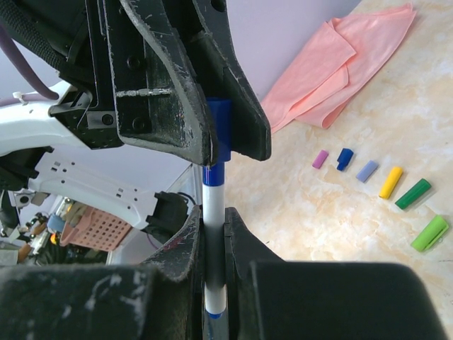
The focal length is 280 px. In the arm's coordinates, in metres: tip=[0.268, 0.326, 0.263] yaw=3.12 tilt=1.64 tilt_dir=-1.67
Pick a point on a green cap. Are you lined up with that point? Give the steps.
Green cap: at (422, 187)
Spot straight below the gripper: (404, 319)
Error right in the image: about 0.078 m
Error up in the image: about 0.116 m
Image right, in the arm's axes = (cos(yaw), sin(yaw)) = (cos(3.12), sin(3.12)) = (-1.000, 0.022)
Image up, in the arm's axes = (-sin(yaw), cos(yaw)) = (-0.022, -1.000)
Move = error right * image right + error up * image up = 0.078 * (-1.000, 0.022) + 0.116 * (-0.022, -1.000) = (-0.081, -0.114) m
Target = tip + move = (0.268, 0.326) + (-0.081, -0.114) = (0.187, 0.212) m
Distance to move = sqrt((-0.081)^2 + (-0.114)^2) = 0.140 m
Lined up (within 0.02 m)? 0.140 >= 0.02, so no
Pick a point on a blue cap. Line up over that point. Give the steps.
Blue cap: at (347, 154)
Spot straight below the gripper: (404, 319)
Error right in the image: about 0.022 m, after correcting for the viewing angle (in raw pixels, the point is left of the landing spot)
Error up in the image: about 0.218 m
Image right, in the arm's axes = (cos(yaw), sin(yaw)) = (cos(3.12), sin(3.12)) = (-1.000, 0.022)
Image up, in the arm's axes = (-sin(yaw), cos(yaw)) = (-0.022, -1.000)
Move = error right * image right + error up * image up = 0.022 * (-1.000, 0.022) + 0.218 * (-0.022, -1.000) = (-0.027, -0.218) m
Target = tip + move = (0.268, 0.326) + (-0.027, -0.218) = (0.241, 0.108) m
Distance to move = sqrt((-0.027)^2 + (-0.218)^2) = 0.220 m
Lined up before the move (within 0.02 m)? 0.220 >= 0.02, so no
